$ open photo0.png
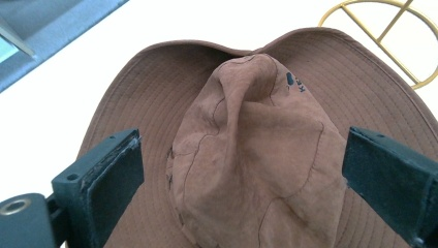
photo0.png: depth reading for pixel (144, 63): 26 centimeters
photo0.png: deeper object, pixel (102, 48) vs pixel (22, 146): Pixel (102, 48)
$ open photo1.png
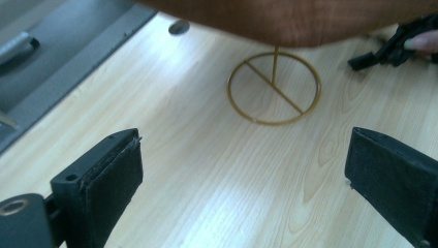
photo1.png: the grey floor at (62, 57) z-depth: 145 centimeters
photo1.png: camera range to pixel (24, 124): 122 centimeters
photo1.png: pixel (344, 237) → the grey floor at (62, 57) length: 177 centimeters
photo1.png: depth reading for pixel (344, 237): 26 centimeters
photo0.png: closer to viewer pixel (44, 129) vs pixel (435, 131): Pixel (435, 131)
